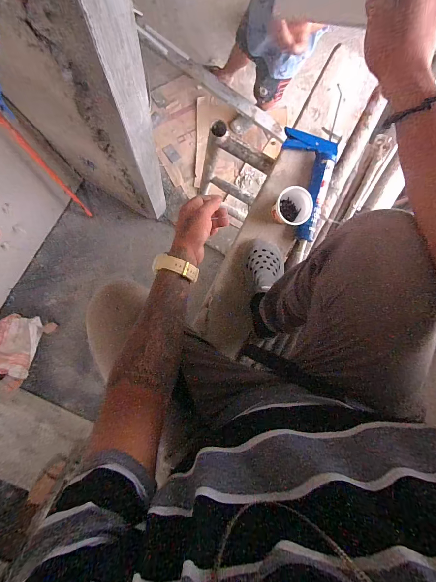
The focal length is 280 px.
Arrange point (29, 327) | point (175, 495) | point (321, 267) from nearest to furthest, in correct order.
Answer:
1. point (175, 495)
2. point (321, 267)
3. point (29, 327)

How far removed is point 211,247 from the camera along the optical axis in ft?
6.583

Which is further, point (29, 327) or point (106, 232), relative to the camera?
point (106, 232)

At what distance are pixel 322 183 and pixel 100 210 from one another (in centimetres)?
162.8

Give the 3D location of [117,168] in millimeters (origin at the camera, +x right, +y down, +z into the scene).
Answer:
(-375, -460, 1056)

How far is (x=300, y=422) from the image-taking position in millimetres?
431

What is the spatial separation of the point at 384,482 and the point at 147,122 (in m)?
0.903

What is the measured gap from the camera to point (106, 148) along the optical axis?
940 millimetres

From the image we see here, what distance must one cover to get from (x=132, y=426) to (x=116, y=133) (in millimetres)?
815

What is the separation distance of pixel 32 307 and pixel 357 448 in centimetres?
206.9

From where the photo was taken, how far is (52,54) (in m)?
0.517

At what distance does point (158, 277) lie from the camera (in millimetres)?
463

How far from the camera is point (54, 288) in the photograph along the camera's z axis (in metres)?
1.953

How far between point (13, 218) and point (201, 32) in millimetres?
1791

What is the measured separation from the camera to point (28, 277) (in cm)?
184.7

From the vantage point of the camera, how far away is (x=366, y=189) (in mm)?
837

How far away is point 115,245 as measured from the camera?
2.117 metres

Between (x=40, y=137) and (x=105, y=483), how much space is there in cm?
146.4

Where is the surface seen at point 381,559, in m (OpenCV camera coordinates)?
(0.098, 0.161, 0.169)

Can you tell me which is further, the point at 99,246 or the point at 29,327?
the point at 99,246

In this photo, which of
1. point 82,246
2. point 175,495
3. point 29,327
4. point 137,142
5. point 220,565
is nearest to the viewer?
point 220,565

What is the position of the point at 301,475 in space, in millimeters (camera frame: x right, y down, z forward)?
(70, 155, 237)
